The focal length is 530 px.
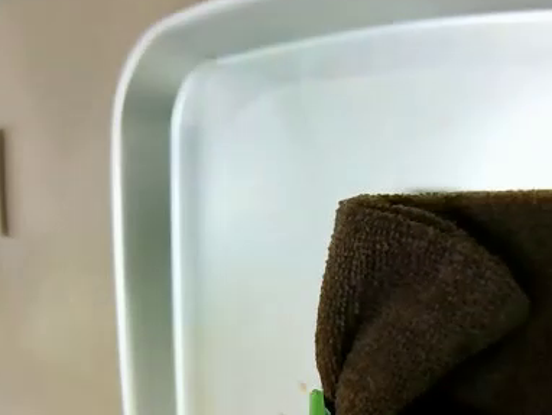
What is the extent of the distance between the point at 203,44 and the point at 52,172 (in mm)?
209

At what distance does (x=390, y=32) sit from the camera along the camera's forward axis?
0.550 ft

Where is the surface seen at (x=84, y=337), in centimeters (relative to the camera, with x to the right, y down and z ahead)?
(-13.7, 9.1, 35.1)

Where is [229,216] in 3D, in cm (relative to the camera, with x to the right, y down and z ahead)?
(-2.0, 0.4, 22.9)

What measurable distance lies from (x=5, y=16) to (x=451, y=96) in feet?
1.520

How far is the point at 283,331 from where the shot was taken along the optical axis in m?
0.209

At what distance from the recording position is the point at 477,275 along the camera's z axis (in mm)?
120

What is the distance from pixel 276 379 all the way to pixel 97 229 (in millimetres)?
168

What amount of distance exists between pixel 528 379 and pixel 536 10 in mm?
102

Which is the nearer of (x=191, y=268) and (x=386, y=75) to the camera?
(x=386, y=75)

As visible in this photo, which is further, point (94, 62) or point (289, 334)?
point (94, 62)

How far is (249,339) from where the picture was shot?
22.3cm

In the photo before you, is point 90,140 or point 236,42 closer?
point 236,42

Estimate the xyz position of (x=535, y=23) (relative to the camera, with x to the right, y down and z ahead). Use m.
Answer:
(0.074, -0.054, 0.132)

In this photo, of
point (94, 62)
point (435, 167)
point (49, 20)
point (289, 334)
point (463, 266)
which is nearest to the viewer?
point (463, 266)

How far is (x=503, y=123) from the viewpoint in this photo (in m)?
0.142

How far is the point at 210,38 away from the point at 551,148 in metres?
0.139

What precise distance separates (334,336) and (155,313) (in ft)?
0.487

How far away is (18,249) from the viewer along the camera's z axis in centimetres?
44.6

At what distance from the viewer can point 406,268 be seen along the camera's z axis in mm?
128

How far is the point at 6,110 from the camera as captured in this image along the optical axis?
45.0cm

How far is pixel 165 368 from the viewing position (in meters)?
0.263

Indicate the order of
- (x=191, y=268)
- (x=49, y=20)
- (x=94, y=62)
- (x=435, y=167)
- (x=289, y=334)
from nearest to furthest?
(x=435, y=167), (x=289, y=334), (x=191, y=268), (x=94, y=62), (x=49, y=20)
